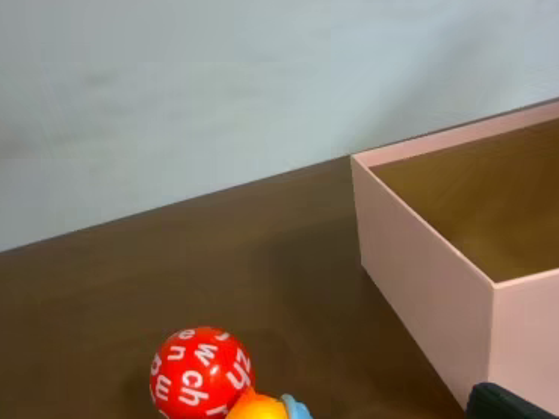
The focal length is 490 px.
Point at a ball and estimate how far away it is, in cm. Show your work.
Location: (201, 374)
Edge pixels: (151, 375), (253, 375)
Apparent size = 253 − 151 = 102 px
Physical size ≈ 6.2 cm
Distance = focal length × physical size ÷ apparent size = 490 × 6.2 ÷ 102 = 29.8 cm
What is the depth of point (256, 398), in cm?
26.7
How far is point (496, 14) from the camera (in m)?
0.609
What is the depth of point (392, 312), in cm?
37.1
